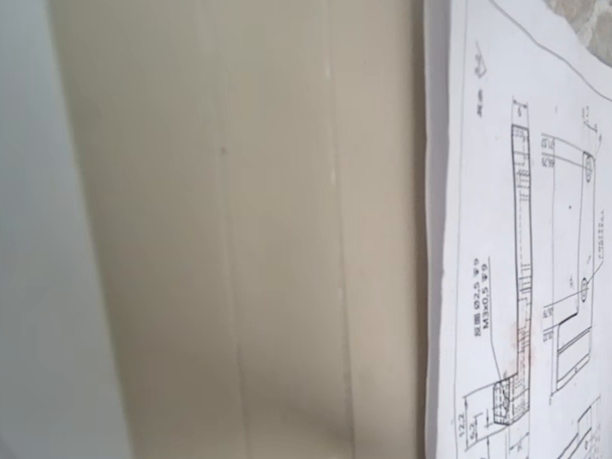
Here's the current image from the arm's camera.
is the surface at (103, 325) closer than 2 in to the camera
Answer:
no
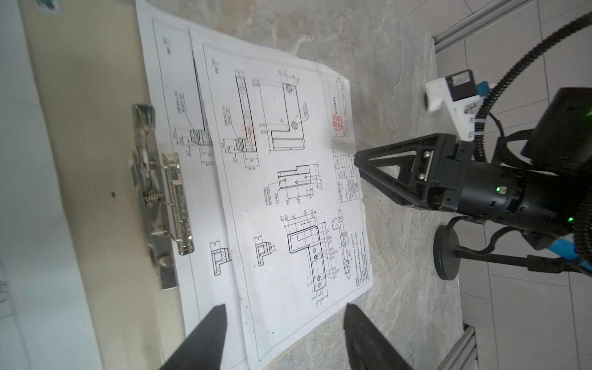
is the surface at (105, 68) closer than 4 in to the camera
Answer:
no
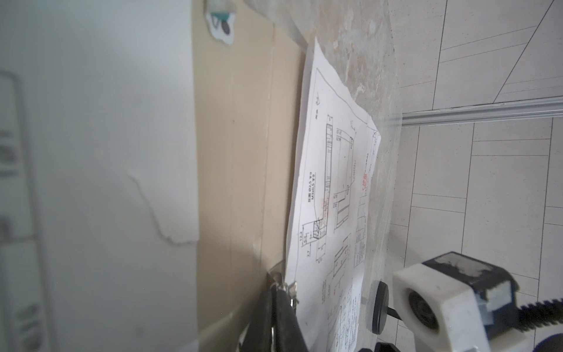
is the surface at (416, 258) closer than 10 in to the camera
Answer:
no
